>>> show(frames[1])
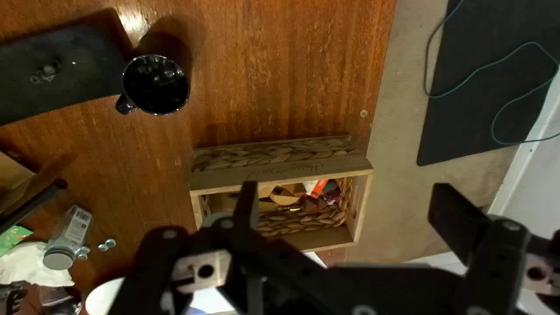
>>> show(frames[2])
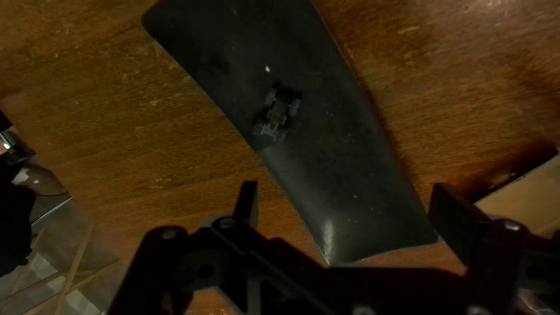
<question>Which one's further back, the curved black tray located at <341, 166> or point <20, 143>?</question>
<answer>point <20, 143></answer>
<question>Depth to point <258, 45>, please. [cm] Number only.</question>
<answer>22.6</answer>
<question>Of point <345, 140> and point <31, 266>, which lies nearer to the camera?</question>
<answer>point <345, 140></answer>
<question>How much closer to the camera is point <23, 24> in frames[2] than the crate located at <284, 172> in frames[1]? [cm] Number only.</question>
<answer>27.6</answer>
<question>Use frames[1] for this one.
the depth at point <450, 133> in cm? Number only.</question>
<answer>185.0</answer>
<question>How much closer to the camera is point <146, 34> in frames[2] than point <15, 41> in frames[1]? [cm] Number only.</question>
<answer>16.5</answer>
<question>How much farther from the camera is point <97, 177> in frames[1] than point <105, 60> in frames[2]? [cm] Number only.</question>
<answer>30.6</answer>
